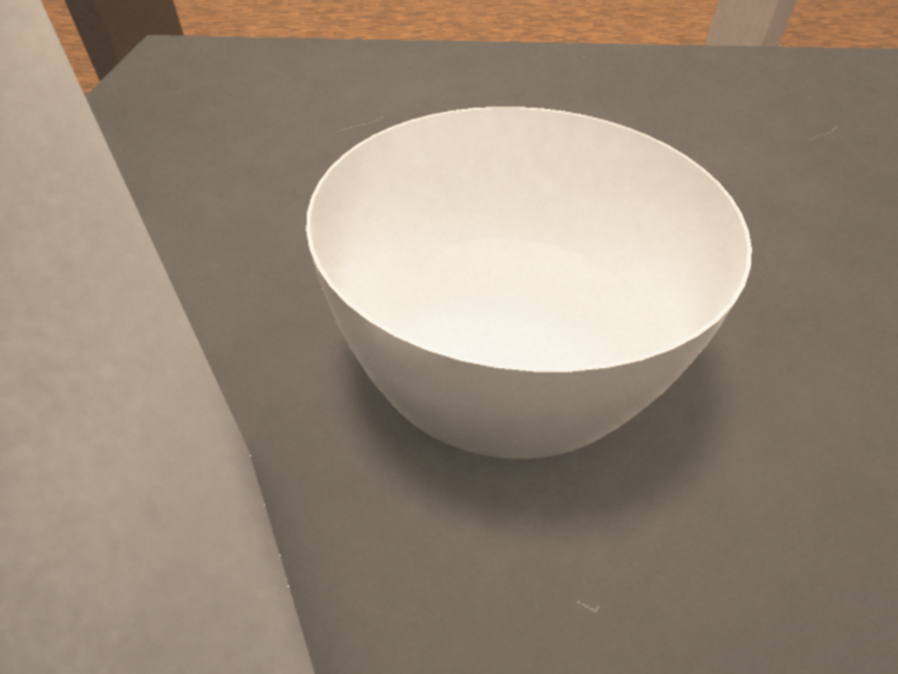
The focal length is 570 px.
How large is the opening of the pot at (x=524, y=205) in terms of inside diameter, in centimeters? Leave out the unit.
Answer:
16.4
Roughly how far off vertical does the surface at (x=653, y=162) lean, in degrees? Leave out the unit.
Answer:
4
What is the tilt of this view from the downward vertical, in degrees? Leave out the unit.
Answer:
43
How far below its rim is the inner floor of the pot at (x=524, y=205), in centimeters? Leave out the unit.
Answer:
6.8
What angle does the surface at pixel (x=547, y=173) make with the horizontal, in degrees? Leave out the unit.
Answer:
79
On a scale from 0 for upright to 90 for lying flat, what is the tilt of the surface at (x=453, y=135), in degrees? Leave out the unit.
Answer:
5
